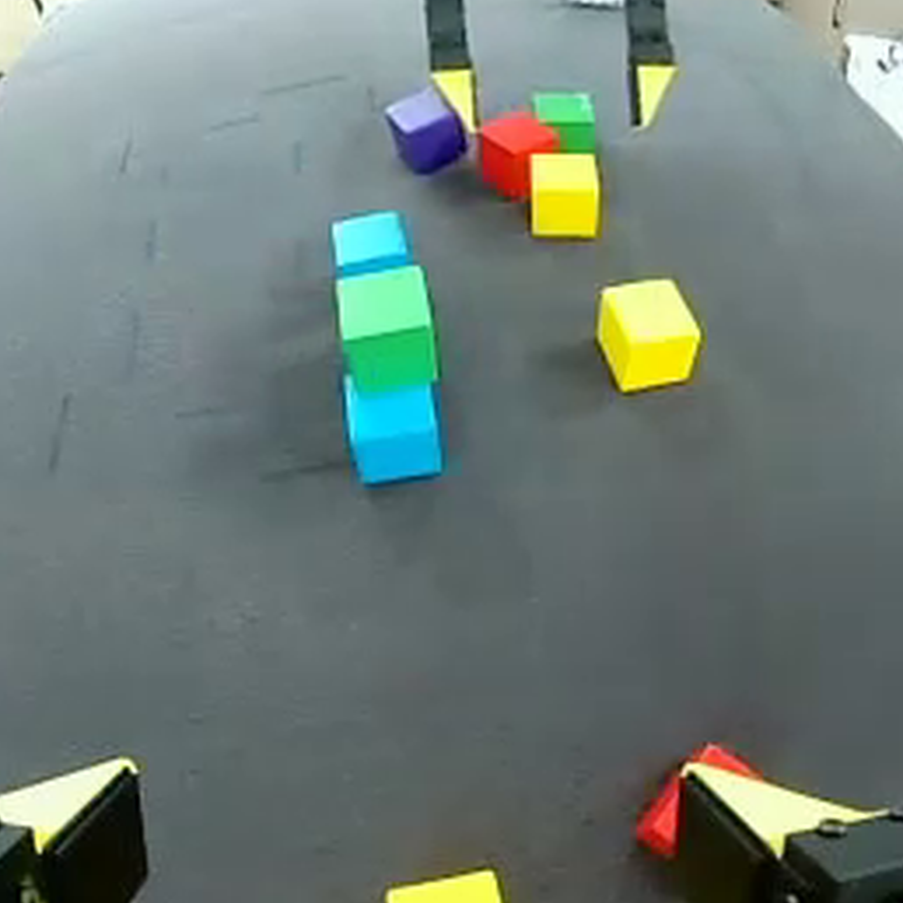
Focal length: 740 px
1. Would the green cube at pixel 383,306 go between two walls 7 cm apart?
yes
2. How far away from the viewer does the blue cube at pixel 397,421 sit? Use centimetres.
about 25.3 cm
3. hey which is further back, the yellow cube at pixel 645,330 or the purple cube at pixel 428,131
the purple cube
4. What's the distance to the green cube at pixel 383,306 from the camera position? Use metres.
about 0.241 m
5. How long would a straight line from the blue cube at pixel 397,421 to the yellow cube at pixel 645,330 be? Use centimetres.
about 10.0 cm
